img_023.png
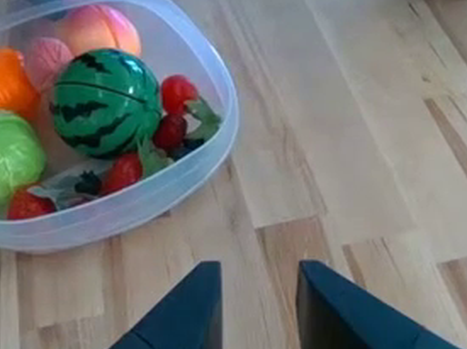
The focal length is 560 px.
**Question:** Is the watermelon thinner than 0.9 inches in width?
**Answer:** no

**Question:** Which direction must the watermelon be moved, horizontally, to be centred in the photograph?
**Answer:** right

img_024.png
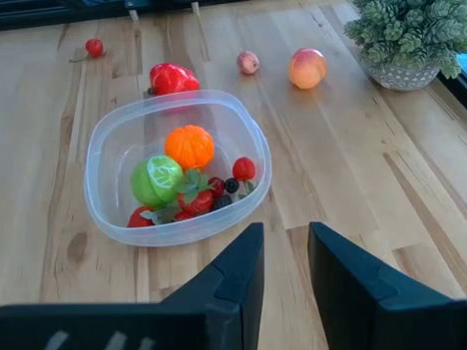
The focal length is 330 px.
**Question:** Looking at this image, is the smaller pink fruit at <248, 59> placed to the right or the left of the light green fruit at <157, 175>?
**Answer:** right

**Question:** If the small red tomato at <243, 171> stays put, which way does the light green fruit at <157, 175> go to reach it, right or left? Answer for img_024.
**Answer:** right

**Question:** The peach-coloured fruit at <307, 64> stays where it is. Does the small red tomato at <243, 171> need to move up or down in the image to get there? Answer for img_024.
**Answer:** up

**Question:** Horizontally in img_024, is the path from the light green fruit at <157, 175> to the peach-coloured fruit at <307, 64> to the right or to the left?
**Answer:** right

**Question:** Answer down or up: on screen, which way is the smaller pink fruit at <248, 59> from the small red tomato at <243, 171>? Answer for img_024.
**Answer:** up

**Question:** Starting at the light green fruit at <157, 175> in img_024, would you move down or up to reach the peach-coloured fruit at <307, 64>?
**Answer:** up

